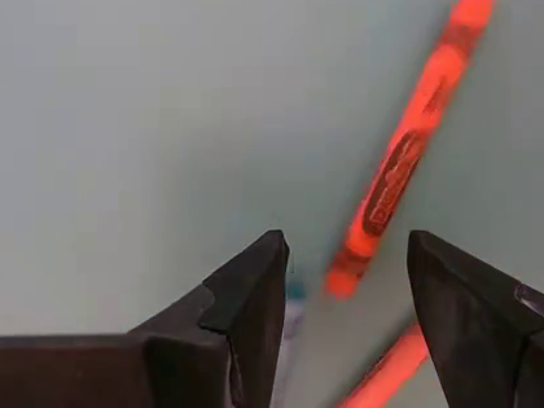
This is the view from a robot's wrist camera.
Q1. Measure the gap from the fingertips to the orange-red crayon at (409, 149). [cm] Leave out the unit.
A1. 3.1

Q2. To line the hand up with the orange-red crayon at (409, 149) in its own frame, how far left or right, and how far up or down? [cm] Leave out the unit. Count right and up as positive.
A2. (1.6, 2.5)

